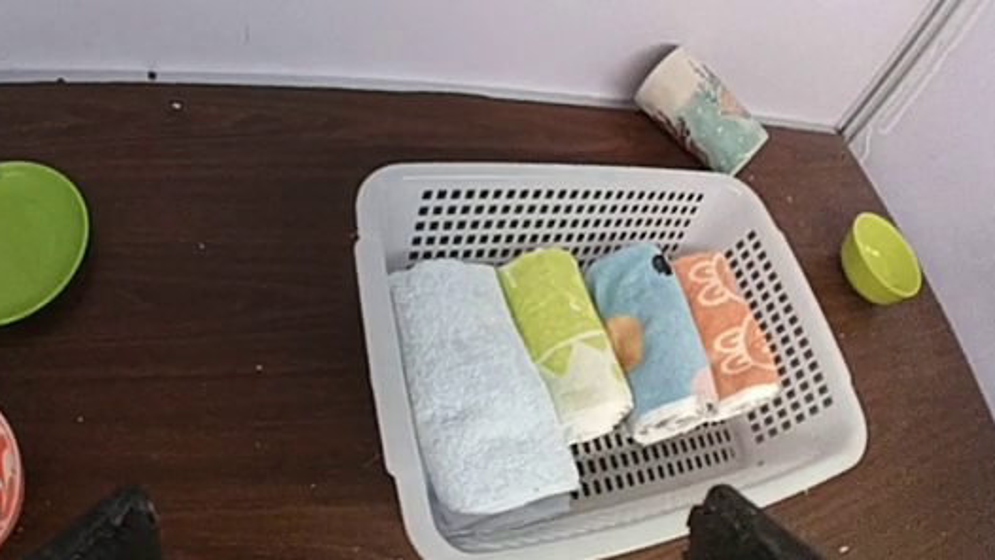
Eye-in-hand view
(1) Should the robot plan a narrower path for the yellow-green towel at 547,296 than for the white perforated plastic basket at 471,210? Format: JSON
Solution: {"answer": "yes"}
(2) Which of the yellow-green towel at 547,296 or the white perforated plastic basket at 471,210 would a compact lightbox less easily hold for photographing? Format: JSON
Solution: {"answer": "the white perforated plastic basket"}
